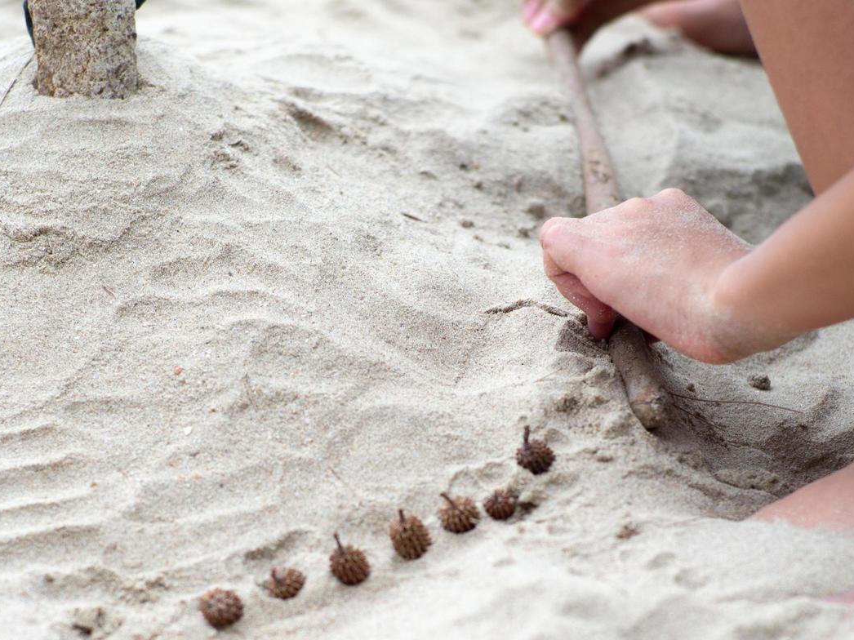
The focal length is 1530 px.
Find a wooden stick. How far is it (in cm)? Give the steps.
Position in the image: (604, 197)
Endpoints: (561, 28), (654, 428)
Span in pixels = sqrt((654 - 561)^2 + (428 - 28)^2) = 411 px
Actual span: about 22.0 cm
Distance from the camera = focal length * actual span / span in pixels = 1530 * 22.0 / 411 = 81.9 cm
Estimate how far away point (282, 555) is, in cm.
59.0
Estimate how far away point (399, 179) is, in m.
0.806
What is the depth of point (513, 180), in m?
0.851
